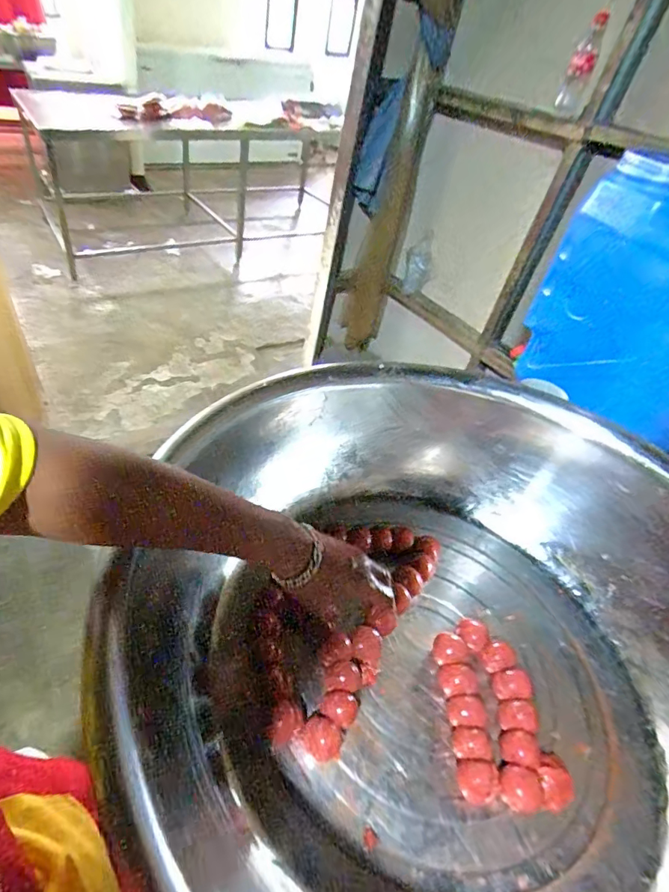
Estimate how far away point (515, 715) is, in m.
0.489
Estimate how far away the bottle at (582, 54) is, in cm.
102.8
